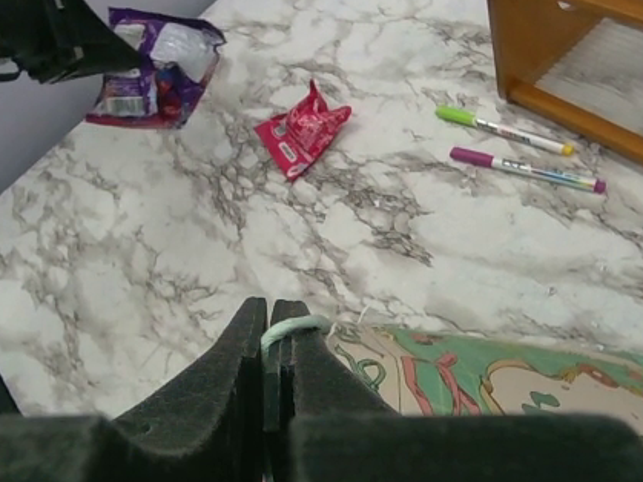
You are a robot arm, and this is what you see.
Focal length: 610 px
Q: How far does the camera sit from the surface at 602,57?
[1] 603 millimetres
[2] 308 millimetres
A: 1
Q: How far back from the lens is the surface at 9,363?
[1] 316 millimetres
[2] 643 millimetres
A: 2
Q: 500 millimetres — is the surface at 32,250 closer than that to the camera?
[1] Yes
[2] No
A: 2
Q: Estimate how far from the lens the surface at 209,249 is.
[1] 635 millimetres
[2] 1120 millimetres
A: 1
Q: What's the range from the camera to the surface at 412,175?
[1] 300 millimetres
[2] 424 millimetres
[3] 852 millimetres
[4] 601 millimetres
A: 4
